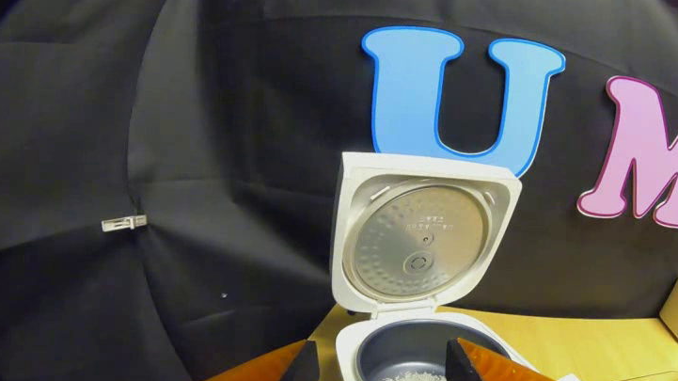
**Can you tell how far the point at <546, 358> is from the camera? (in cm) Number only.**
39.3

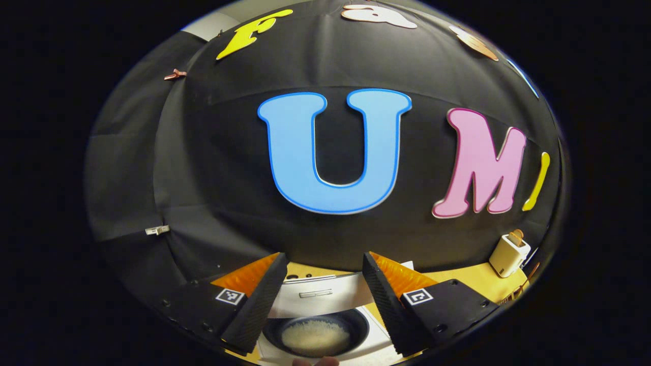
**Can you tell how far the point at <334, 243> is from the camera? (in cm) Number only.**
41.4

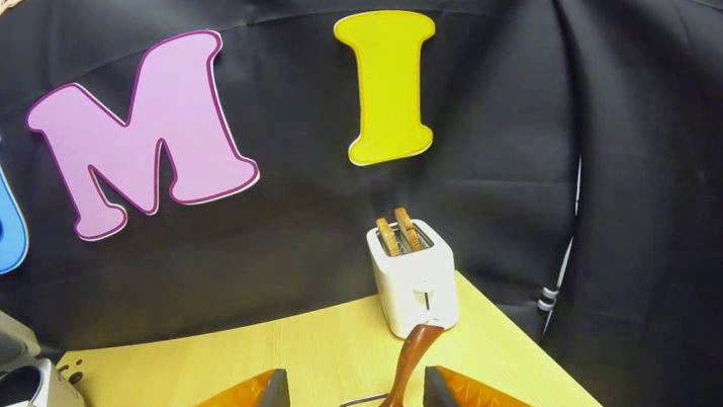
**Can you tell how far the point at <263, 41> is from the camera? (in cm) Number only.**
42.2

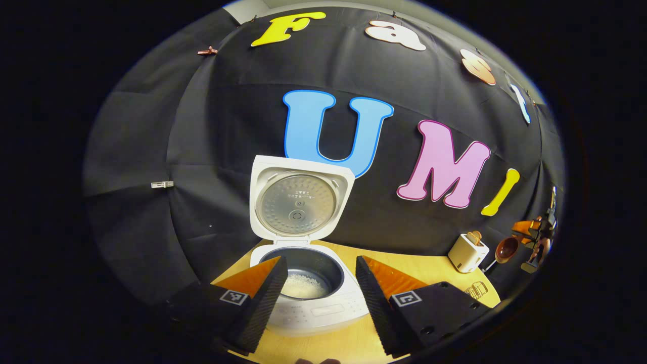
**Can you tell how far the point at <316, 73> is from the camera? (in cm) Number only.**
36.4

